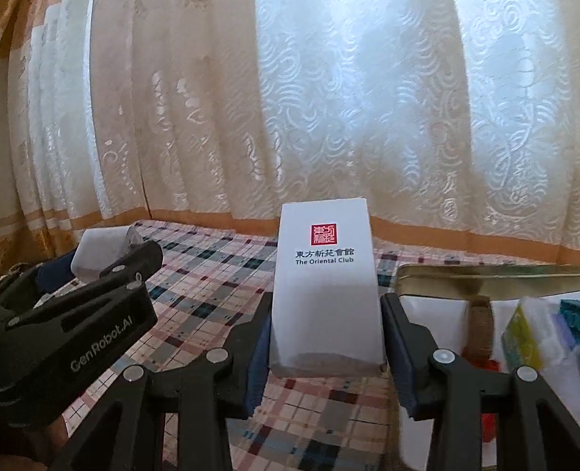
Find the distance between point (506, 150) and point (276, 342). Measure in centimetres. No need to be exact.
About 34 centimetres
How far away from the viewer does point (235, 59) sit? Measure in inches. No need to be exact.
About 14 inches
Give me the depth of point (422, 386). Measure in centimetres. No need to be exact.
About 6 centimetres
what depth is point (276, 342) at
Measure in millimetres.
About 98 millimetres
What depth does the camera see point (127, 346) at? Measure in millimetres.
About 95 millimetres
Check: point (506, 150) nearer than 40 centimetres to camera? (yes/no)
Yes
